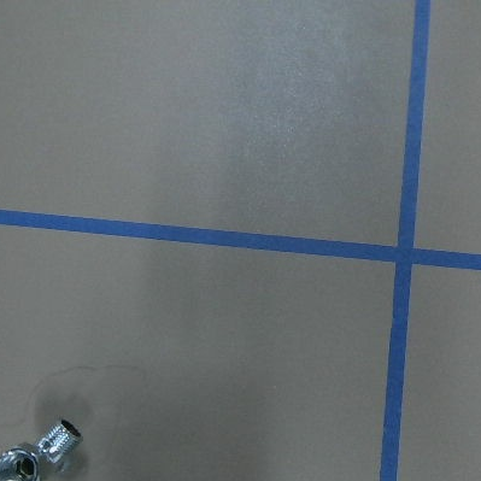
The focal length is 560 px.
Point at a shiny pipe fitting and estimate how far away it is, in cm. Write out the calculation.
Pixel: (27, 463)
Edges: (29, 444), (50, 475)
Apparent span = √((50 - 29)² + (475 - 444)²) = 37 px
Physical span ≈ 2.1 cm
Depth = focal length × physical span / apparent span = 560 × 2.1 / 37 = 31.8 cm
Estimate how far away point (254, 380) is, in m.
0.350
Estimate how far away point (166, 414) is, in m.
0.351
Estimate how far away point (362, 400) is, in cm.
34.3
